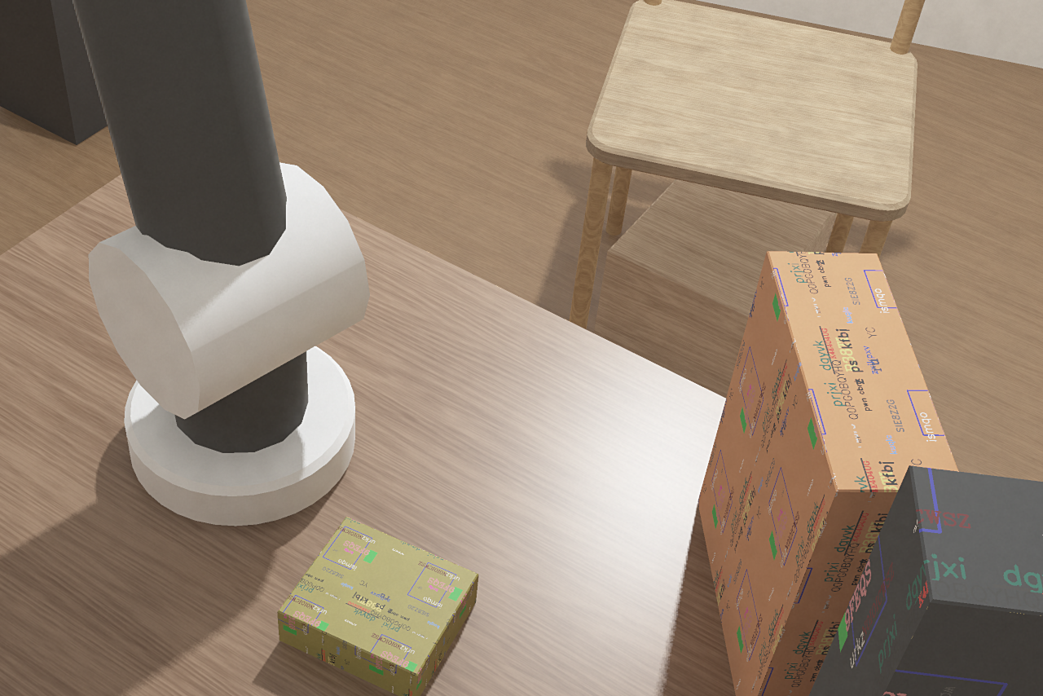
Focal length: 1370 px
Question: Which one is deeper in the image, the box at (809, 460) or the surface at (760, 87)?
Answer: surface at (760, 87)

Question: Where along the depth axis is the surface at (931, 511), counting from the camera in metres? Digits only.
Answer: 0.44

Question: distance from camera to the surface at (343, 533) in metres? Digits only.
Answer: 0.76

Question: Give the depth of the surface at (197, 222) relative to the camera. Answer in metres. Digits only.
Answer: 0.68

